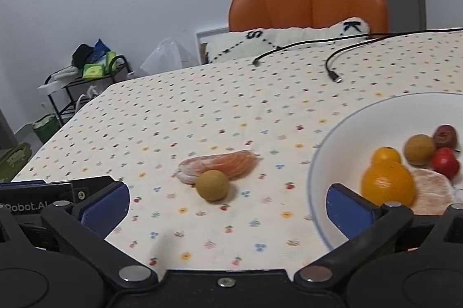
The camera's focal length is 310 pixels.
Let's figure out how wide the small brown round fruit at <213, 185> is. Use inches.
1.1 inches
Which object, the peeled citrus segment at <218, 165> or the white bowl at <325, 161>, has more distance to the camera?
The peeled citrus segment is further.
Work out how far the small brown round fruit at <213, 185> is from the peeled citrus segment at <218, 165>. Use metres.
That's roughly 0.025 metres.
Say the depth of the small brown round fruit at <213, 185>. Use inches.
About 9.5 inches from the camera.
